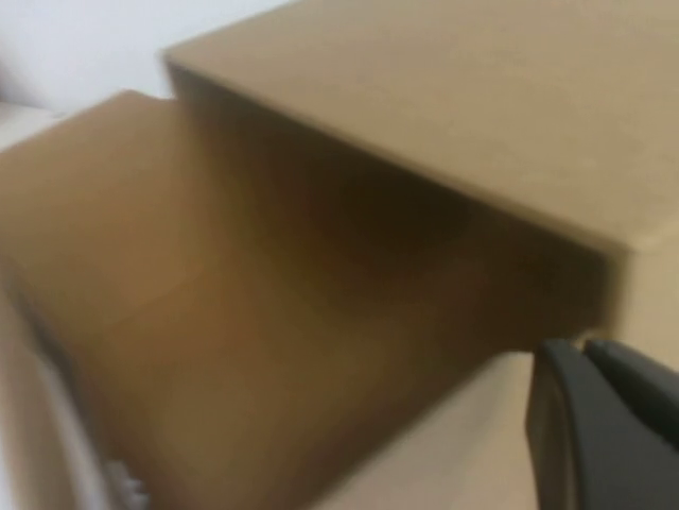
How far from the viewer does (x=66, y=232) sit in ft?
1.094

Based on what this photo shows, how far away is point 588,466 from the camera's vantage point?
0.066 metres

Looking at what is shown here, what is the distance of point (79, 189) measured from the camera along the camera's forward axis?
12.92 inches

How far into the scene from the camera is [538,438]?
0.358 feet

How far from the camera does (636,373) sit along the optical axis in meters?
0.096

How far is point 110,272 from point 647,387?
1.026 ft

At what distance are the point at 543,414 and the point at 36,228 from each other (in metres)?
0.289

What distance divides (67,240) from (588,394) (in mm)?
303

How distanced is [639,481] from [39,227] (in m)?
0.320

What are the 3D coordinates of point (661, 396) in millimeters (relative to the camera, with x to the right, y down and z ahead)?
(45, 18, 88)

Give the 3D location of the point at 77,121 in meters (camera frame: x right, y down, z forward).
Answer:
(-0.124, -0.069, 0.318)

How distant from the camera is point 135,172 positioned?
1.114 feet

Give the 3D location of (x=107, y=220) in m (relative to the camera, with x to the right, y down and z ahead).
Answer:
(-0.119, -0.022, 0.342)

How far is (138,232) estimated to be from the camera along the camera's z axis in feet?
1.163

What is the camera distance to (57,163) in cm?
31.9

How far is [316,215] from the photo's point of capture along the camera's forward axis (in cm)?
39.3

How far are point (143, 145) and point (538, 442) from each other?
0.915ft
